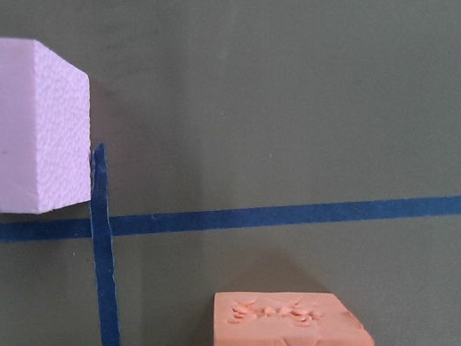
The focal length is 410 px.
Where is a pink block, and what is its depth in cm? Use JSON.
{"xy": [20, 98], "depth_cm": 14.2}
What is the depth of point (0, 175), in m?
0.144
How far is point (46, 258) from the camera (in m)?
0.206
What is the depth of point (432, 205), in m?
0.215
